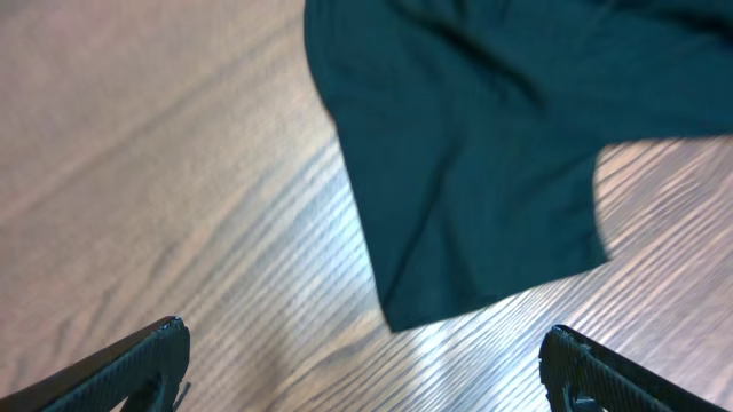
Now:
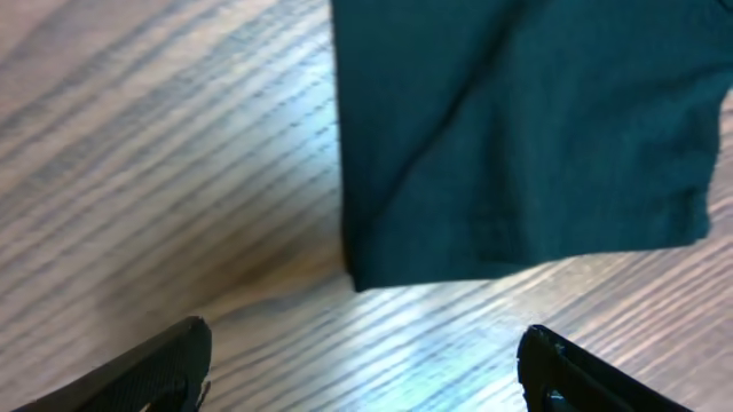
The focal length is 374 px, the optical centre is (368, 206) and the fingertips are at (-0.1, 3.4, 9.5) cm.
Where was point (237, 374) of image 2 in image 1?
[335, 396]
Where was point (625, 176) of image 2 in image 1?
[543, 233]
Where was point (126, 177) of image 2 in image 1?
[263, 292]
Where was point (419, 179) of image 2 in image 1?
[415, 262]
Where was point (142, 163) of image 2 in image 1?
[269, 283]
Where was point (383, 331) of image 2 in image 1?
[415, 357]
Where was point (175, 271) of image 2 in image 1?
[293, 339]
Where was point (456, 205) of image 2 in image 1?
[439, 272]
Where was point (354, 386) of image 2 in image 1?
[405, 395]
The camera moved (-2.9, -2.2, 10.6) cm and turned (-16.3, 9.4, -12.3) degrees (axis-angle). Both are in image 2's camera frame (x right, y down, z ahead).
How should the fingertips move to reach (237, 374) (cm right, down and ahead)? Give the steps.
Match in image 1: (335, 396)
Lens distortion: small
Without the rotation = (335, 396) rotated by (16.3, -9.4, 12.3) degrees = (251, 264)
Shift in y = 264 − 374 = -110 px
Pixels from centre = 264 − 206 = 58 px
Depth = (focal length × move down − pixels from centre × move ahead) / shift = (374 × (-2.2) − 58 × 10.6) / (-110) = (-822.8 − 614.8) / (-110) = -1437.6 / (-110) = 13.1 cm
Right of the camera = (x − centre x) × depth / focal length = (237 − 368) × 13.1 / 374 = -4.6 cm
Down from the camera = (y − centre y) × depth / focal length = (374 − 206) × 13.1 / 374 = 5.9 cm
From the fingertips = (right, down, depth) − fingertips = (-4.6, 5.9, 13.1) − (-0.1, 3.4, 9.5) = (-4.5, 2.5, 3.6) cm
Would the fingertips close on that exact spot? no
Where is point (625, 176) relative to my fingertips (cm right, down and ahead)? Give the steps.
Match in image 1: (543, 233)
Lens distortion: small
Without the rotation = (543, 233) rotated by (16.3, -9.4, 12.3) degrees = (476, 156)
Shift in x = 476 − 625 = -149 px
Pixels from centre = 476 − 368 = 108 px
Depth = (focal length × move right − pixels from centre × move ahead) / shift = (374 × (-2.9) − 108 × 10.6) / (-149) = (-1084.6 − 1144.8) / (-149) = -2229.4 / (-149) = 15.0 cm
Right of the camera ≈ 10.5 cm
Down from the camera ≈ -1.2 cm
From the fingertips = (right, down, depth) − fingertips = (10.5, -1.2, 15.0) − (-0.1, 3.4, 9.5) = (10.6, -4.6, 5.5) cm
Would the fingertips close on that exact spot? no
